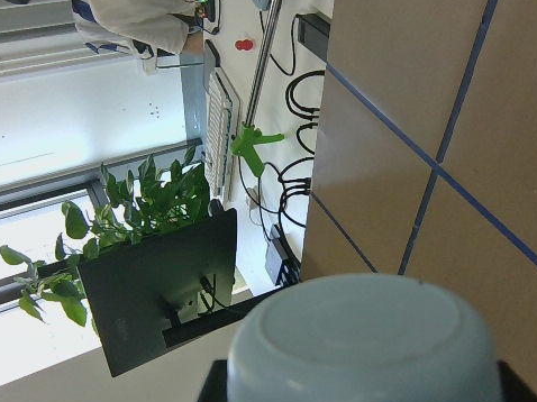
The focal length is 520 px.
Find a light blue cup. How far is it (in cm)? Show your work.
Pixel: (370, 367)
Edges: (228, 368), (497, 368)
Span in pixels = 497 - 228 = 269 px
Physical span ≈ 6.4 cm
Distance from the camera = focal length × physical span / span in pixels = 520 × 6.4 / 269 = 12.4 cm
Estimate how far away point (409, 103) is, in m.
0.59
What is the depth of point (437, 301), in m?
0.14
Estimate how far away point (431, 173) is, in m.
0.60
